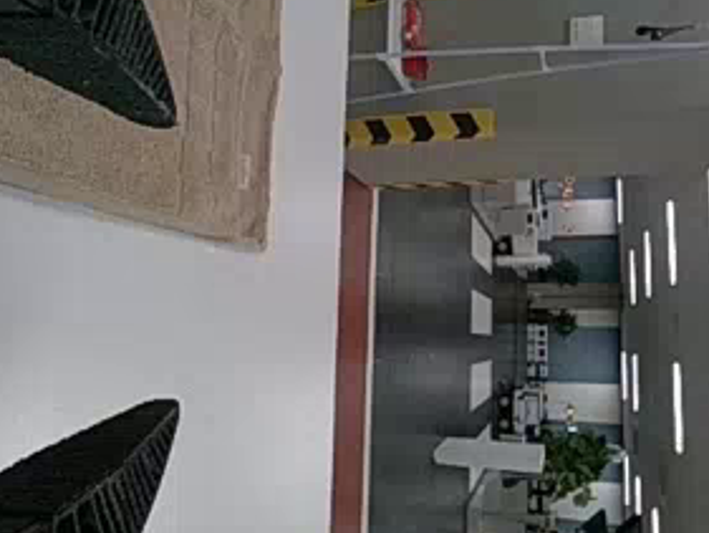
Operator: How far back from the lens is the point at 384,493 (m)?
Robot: 3.384 metres
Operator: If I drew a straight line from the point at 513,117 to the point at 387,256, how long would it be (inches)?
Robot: 59.6 inches
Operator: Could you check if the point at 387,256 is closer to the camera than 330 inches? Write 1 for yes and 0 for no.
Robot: 1
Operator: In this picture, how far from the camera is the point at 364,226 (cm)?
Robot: 310.6 centimetres
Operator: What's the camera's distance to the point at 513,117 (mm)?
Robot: 2159 millimetres
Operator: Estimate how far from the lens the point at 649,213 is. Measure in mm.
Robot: 8653 millimetres
